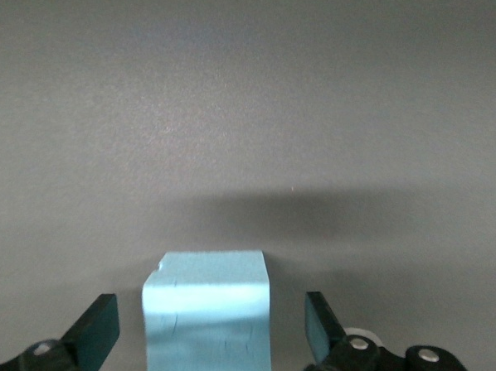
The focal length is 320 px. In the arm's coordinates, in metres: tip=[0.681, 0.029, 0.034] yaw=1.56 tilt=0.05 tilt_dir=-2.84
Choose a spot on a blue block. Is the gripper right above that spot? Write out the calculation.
Blue block: at (207, 317)
Spot straight below the gripper: (213, 313)
Offset right in the image ≈ 0.000 m
Offset up in the image ≈ 0.010 m
Image right, in the arm's axes = (cos(yaw), sin(yaw)) = (cos(1.56), sin(1.56)) = (0.011, 1.000)
Image up, in the arm's axes = (-sin(yaw), cos(yaw)) = (-1.000, 0.011)
Move = offset right × image right + offset up × image up = 0.000 × (0.011, 1.000) + 0.010 × (-1.000, 0.011) = (-0.010, 0.000) m
Target = tip + move = (0.681, 0.029) + (-0.010, 0.000) = (0.671, 0.029) m
Length of the move = √((-0.010)² + 0.000²) = 0.010 m
Lined up (within 0.02 m)? 0.010 < 0.02, so yes
